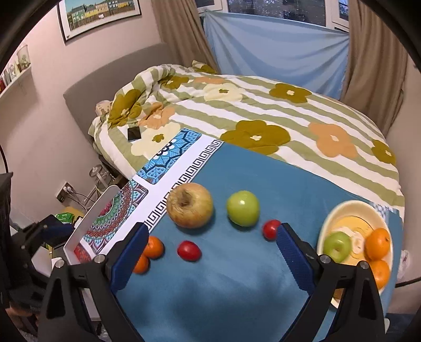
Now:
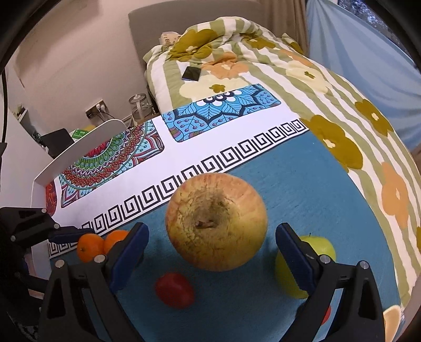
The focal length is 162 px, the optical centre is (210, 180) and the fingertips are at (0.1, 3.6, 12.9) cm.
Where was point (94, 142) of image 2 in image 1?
[101, 205]
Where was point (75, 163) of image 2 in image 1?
[93, 223]
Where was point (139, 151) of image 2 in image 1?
[134, 198]
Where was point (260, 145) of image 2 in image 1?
[198, 165]
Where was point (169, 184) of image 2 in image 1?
[160, 206]
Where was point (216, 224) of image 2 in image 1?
[188, 202]
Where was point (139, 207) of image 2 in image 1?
[150, 225]
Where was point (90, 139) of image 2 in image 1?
[100, 204]
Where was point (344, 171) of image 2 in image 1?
[262, 155]
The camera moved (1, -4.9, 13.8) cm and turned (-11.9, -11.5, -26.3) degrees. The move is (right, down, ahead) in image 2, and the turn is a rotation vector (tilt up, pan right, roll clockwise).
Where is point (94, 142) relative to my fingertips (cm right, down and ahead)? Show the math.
In image 1: (101, 205)
Lens distortion: significant, but it mostly cancels in the depth
With the camera's turn undone = (101, 205) rotated by (11.9, 11.5, 26.3) degrees = (148, 132)
Shift in x = 148 − 94 = 54 px
Pixels from centre = 148 − 210 = -62 px
Depth = (focal length × move right − pixels from centre × move ahead) ÷ shift = (162 × 1 − (-62) × 13.8) ÷ 54 = (162 − (-855.6)) ÷ 54 = 1017.6 ÷ 54 = 18.8 cm
Right of the camera ≈ -17.1 cm
Down from the camera ≈ -5.6 cm
Offset = (right, down, depth) − fingertips = (-17.1, -5.6, 18.8) − (0.1, 3.6, 12.9) = (-17.2, -9.2, 5.9) cm
Is that point where the fingertips would close? no
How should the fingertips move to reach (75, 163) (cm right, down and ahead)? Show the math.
In image 1: (93, 223)
Lens distortion: significant, but it mostly cancels in the depth
With the camera's turn undone = (93, 223) rotated by (11.9, 11.5, 26.3) degrees = (137, 144)
Shift in x = 137 − 75 = 62 px
Pixels from centre = 137 − 210 = -73 px
Depth = (focal length × move right − pixels from centre × move ahead) ÷ shift = (162 × 1 − (-73) × 13.8) ÷ 62 = (162 − (-1007.4)) ÷ 62 = 1169.4 ÷ 62 = 18.9 cm
Right of the camera ≈ -21.5 cm
Down from the camera ≈ -2.6 cm
Offset = (right, down, depth) − fingertips = (-21.5, -2.6, 18.9) − (0.1, 3.6, 12.9) = (-21.6, -6.2, 6.0) cm
Is that point where the fingertips would close? no
